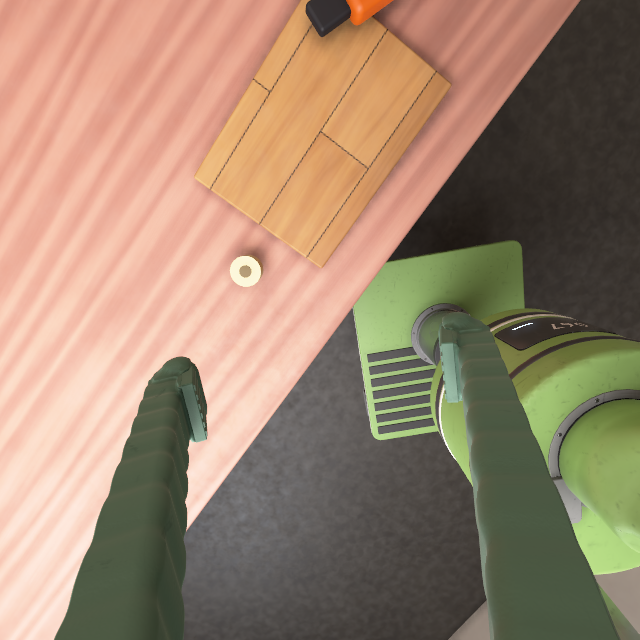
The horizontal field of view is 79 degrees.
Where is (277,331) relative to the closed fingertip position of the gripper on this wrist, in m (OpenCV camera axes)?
(-0.105, 0.000, 0.712)

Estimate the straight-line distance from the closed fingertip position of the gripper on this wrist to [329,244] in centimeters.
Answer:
68.0

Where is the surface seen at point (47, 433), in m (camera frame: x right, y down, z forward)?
(-0.707, 0.294, 0.995)

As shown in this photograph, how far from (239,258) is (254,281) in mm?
60

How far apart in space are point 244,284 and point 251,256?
6.6cm

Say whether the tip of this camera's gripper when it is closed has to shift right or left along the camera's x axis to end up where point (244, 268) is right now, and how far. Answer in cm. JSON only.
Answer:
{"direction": "left", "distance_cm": 17.0}

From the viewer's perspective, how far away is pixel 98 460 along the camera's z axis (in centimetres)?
101.5

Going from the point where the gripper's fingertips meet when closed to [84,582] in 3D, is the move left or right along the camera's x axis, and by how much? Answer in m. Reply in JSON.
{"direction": "left", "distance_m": 0.051}

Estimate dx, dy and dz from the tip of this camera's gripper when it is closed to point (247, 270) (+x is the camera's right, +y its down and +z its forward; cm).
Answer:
(-16.3, -13.9, 62.9)

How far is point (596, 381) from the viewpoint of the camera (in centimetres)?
48.2

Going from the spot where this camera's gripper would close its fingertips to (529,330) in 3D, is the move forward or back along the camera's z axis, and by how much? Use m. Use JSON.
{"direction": "forward", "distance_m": 0.369}

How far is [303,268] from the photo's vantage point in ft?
2.988

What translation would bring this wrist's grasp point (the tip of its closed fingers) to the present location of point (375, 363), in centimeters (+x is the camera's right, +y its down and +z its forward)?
(17.4, 10.9, 97.3)

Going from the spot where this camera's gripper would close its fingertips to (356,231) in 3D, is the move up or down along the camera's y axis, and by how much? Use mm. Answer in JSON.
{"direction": "up", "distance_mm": 234}

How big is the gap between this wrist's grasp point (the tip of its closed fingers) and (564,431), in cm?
42.6

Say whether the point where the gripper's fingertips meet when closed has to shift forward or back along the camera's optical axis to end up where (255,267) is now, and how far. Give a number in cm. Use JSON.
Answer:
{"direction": "forward", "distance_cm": 63.0}

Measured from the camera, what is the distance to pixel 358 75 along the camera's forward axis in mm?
804

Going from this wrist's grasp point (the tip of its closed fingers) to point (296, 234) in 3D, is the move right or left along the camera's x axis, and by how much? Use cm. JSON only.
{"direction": "left", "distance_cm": 5.4}

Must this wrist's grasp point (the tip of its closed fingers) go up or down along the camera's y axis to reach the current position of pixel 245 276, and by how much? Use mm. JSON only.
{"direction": "up", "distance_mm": 126}

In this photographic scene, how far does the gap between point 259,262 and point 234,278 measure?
6.8 cm
